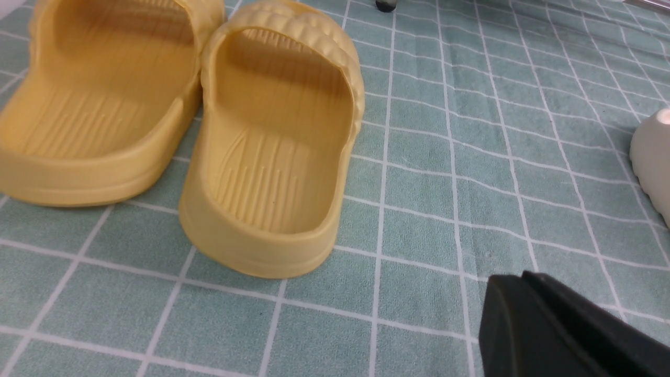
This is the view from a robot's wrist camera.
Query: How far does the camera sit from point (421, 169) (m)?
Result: 0.323
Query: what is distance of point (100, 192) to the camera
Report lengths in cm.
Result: 22.8
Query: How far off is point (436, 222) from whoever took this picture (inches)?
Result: 11.5
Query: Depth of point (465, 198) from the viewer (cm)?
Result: 31.2
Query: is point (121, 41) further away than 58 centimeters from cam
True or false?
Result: False.
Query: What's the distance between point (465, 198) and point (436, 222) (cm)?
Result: 3.4
